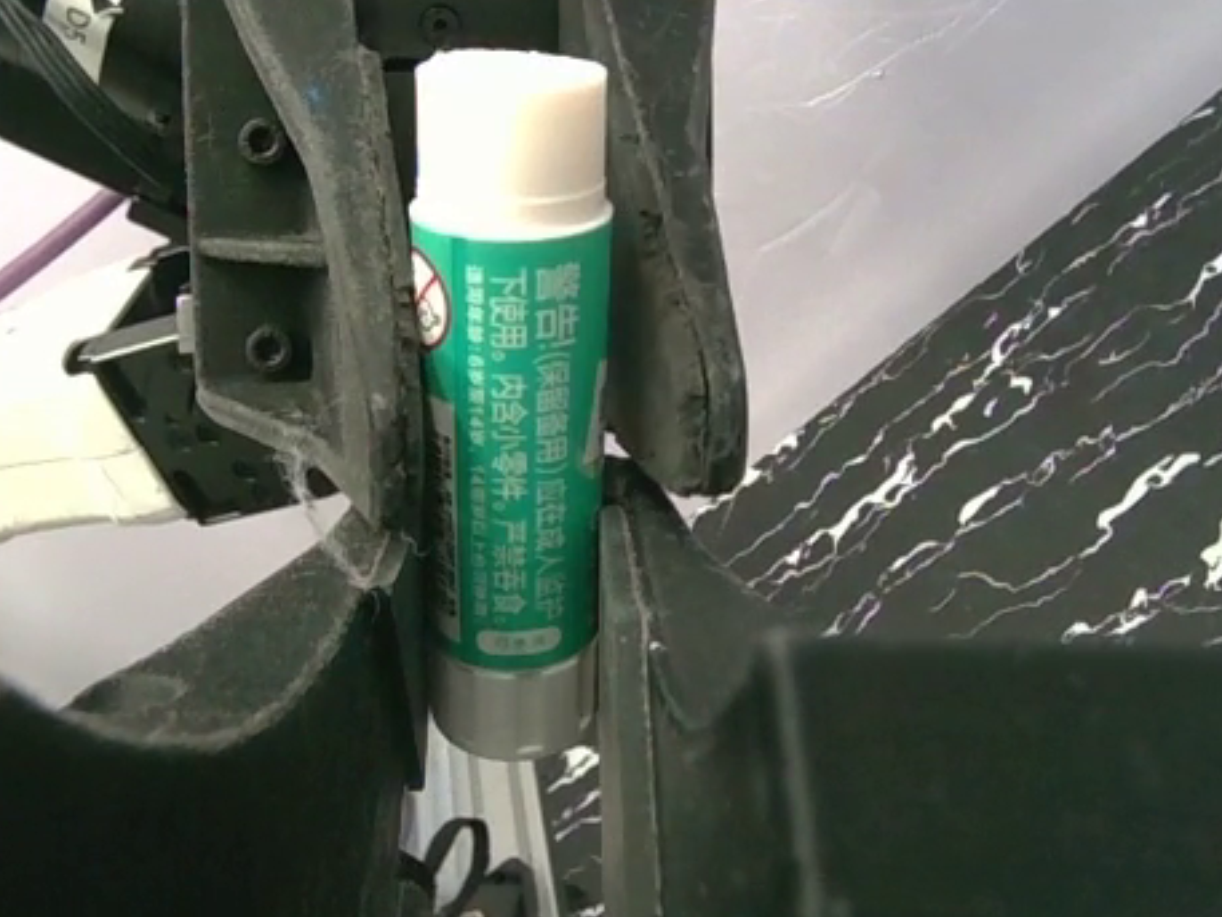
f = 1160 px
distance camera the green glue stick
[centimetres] 10.2 centimetres
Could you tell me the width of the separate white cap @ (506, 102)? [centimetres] 1.7 centimetres
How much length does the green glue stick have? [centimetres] 7.0 centimetres
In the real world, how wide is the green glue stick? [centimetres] 1.6 centimetres
